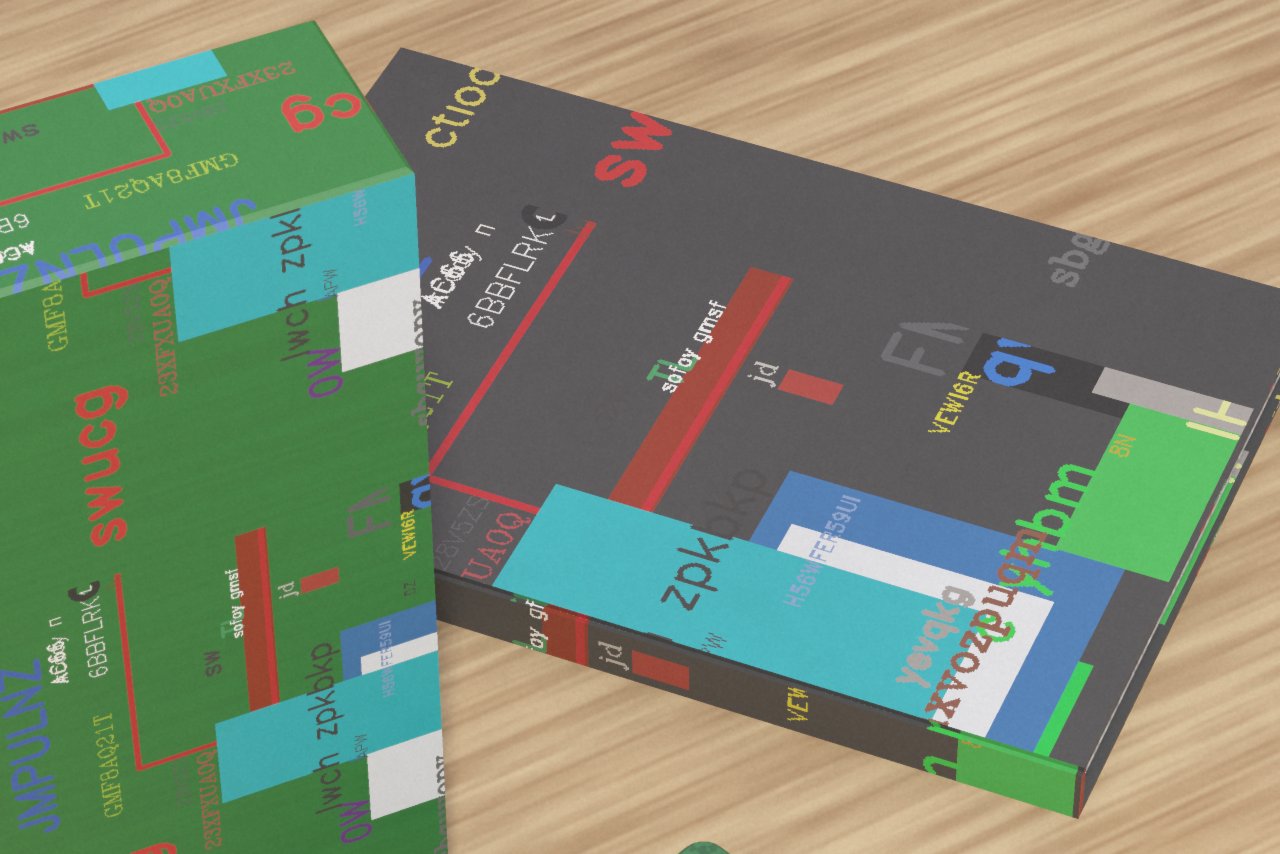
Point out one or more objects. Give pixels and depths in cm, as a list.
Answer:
- book (813, 430): 84.0 cm

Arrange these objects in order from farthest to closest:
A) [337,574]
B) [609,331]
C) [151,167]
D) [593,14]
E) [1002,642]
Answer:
[593,14], [609,331], [1002,642], [337,574], [151,167]

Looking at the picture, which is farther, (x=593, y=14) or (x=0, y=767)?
(x=593, y=14)

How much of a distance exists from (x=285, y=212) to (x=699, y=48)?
0.298m

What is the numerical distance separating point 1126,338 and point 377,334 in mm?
226

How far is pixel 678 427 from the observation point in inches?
33.10

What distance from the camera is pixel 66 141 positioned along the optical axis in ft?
2.138

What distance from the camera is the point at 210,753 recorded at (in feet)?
2.311

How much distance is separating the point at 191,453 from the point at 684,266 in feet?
0.721

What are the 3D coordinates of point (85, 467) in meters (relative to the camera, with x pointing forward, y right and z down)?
(0.657, -0.074, 0.005)

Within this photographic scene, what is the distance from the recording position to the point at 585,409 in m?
0.844

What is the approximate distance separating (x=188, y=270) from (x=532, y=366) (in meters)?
0.214

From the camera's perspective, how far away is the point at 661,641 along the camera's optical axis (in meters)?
0.806

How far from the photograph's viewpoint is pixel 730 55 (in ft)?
3.051

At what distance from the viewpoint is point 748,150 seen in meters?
0.893

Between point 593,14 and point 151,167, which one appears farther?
point 593,14

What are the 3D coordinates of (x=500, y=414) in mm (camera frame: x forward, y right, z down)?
(843, -24, -2)

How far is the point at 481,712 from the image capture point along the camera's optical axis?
80.9cm
